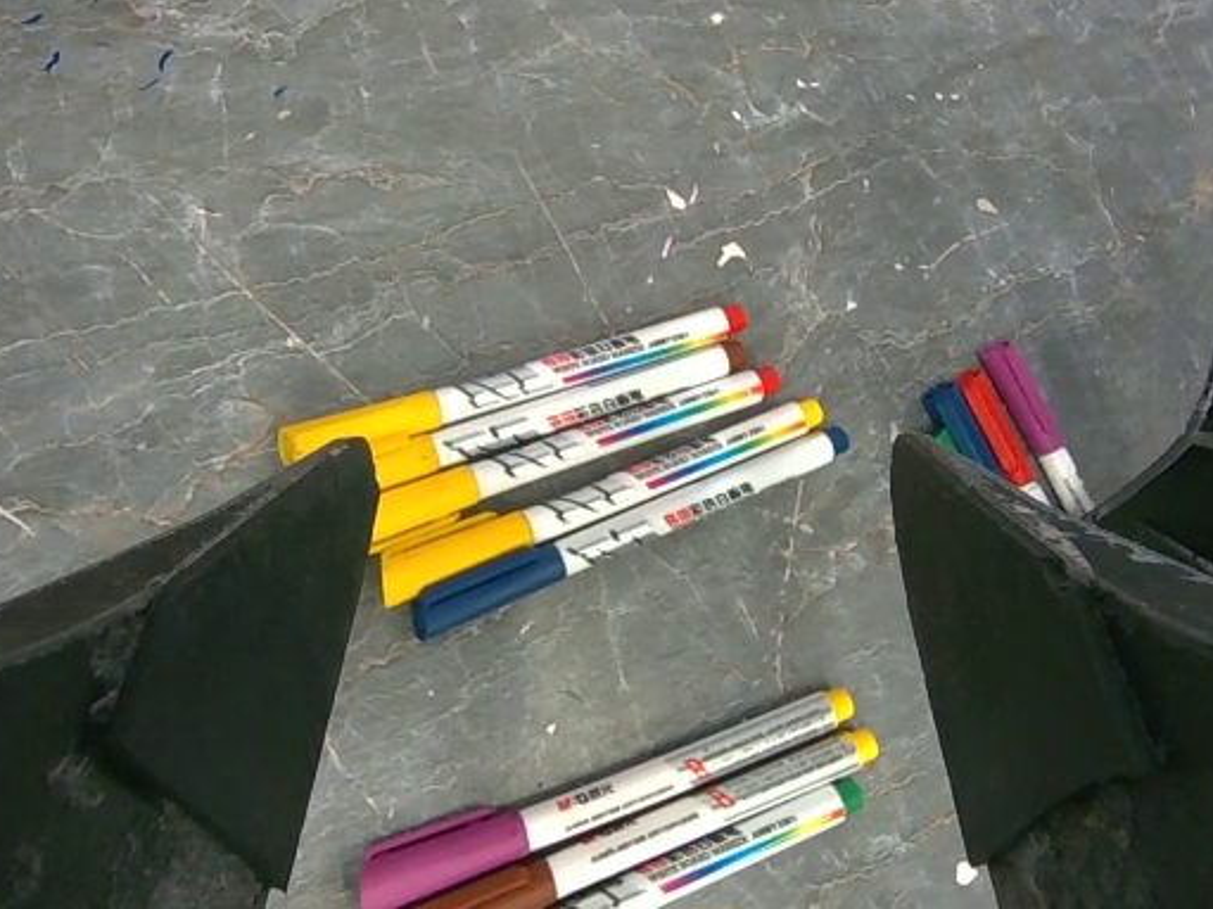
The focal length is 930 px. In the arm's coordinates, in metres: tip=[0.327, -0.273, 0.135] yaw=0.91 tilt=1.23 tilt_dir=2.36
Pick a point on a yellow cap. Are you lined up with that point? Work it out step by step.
Yellow cap: pixel (416, 566)
Where the gripper would land if it went straight down: (495, 536)
Gap right in the picture ≈ -0.020 m
Gap up in the picture ≈ -0.009 m
Picture right, in the arm's axes = (cos(yaw), sin(yaw)) = (cos(0.91), sin(0.91)) = (0.614, 0.790)
Picture up, in the arm's axes = (-sin(yaw), cos(yaw)) = (-0.790, 0.614)
Move = gap right × picture right + gap up × picture up = -0.020 × (0.614, 0.790) + (-0.009) × (-0.790, 0.614) = (-0.005, -0.021) m
Goal = tip + move = (0.327, -0.273) + (-0.005, -0.021) = (0.322, -0.294) m
Length of the move = √((-0.005)² + (-0.021)²) = 0.022 m
Lined up (within 0.02 m)? 0.022 ≥ 0.02, so no
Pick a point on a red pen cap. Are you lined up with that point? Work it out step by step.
Red pen cap: pixel (974, 380)
Where the gripper would land if it went straight down: (495, 536)
Gap right in the picture ≈ 0.158 m
Gap up in the picture ≈ 0.056 m
Picture right, in the arm's axes = (cos(yaw), sin(yaw)) = (cos(0.91), sin(0.91)) = (0.614, 0.790)
Picture up, in the arm's axes = (-sin(yaw), cos(yaw)) = (-0.790, 0.614)
Move = gap right × picture right + gap up × picture up = 0.158 × (0.614, 0.790) + 0.056 × (-0.790, 0.614) = (0.053, 0.159) m
Goal = tip + move = (0.327, -0.273) + (0.053, 0.159) = (0.380, -0.114) m
Length of the move = √(0.053² + 0.159²) = 0.168 m
Lined up (within 0.02 m)? 0.168 ≥ 0.02, so no
